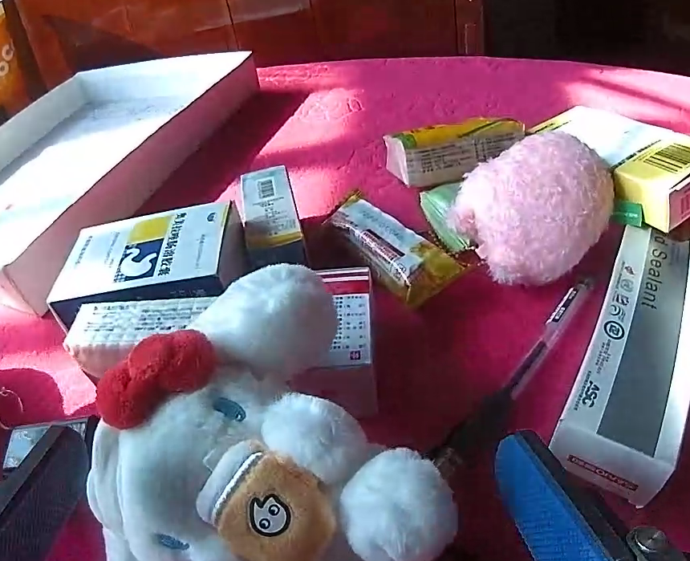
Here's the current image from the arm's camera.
Question: Distance of the surface at 468,32 from the lens?
Answer: about 43.2 centimeters

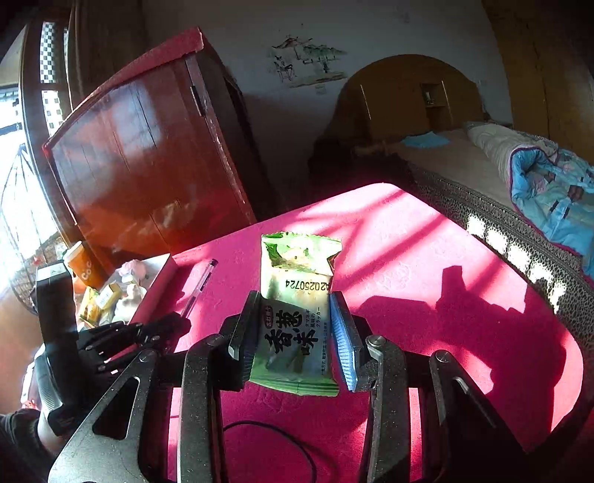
Question: Distance of the surface at 342,417 from the lens?
Answer: about 15.9 centimeters

